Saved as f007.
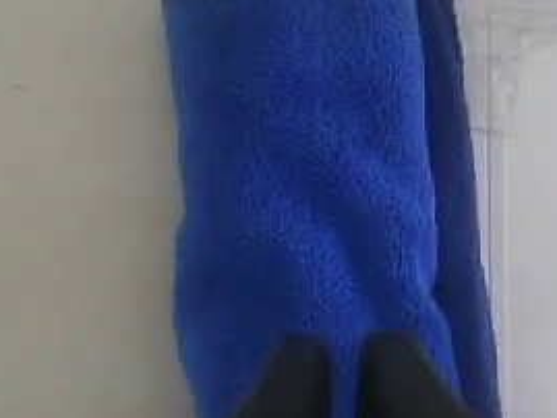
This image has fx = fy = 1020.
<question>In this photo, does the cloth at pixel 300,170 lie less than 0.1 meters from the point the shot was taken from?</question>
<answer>no</answer>
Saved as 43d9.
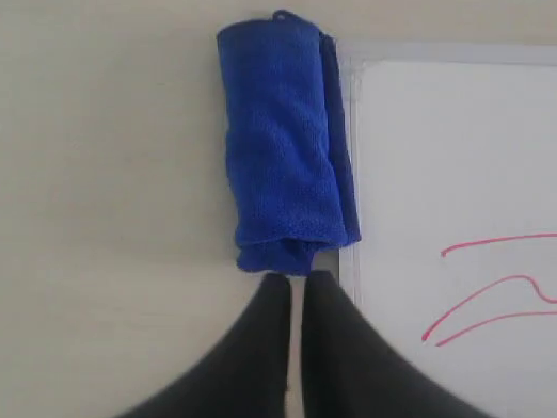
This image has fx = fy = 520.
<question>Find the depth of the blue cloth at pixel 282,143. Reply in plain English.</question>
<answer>Around 0.309 meters.</answer>
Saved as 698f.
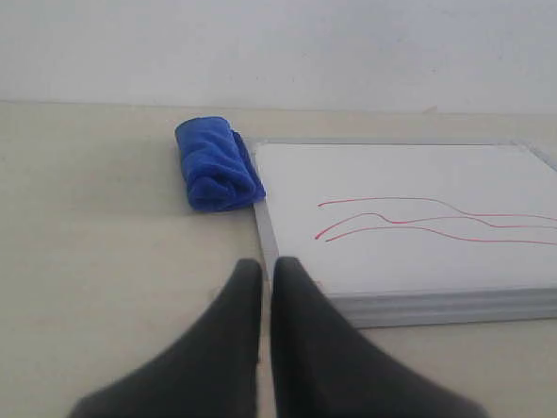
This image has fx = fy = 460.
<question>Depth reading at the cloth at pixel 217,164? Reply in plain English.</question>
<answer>Depth: 0.451 meters.</answer>
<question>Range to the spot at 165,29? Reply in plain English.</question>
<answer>Around 0.593 meters.</answer>
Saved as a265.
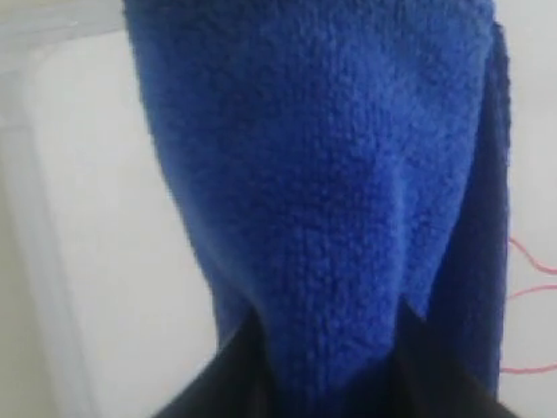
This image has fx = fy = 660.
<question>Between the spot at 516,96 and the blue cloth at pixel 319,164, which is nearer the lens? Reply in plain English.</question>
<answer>The blue cloth at pixel 319,164 sits closer.</answer>
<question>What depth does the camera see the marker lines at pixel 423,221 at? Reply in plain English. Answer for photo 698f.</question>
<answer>0.477 meters or so.</answer>
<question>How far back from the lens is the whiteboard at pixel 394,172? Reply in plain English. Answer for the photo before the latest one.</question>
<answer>It's 0.554 meters away.</answer>
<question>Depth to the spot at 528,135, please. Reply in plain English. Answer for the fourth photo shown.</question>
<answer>Approximately 0.317 meters.</answer>
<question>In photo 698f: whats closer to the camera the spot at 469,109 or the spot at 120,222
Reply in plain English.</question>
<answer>Should be the spot at 120,222.</answer>
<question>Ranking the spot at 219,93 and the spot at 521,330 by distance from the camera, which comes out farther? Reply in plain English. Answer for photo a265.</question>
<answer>It's the spot at 521,330.</answer>
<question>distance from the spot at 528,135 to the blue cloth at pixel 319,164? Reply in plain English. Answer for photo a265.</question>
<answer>About 0.250 meters, straight-line.</answer>
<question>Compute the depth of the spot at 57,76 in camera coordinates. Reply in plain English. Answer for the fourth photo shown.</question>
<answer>Roughly 0.272 meters from the viewpoint.</answer>
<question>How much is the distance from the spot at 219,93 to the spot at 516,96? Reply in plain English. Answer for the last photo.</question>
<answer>0.253 meters or so.</answer>
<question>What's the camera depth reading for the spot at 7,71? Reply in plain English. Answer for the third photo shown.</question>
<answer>I'd estimate 0.596 meters.</answer>
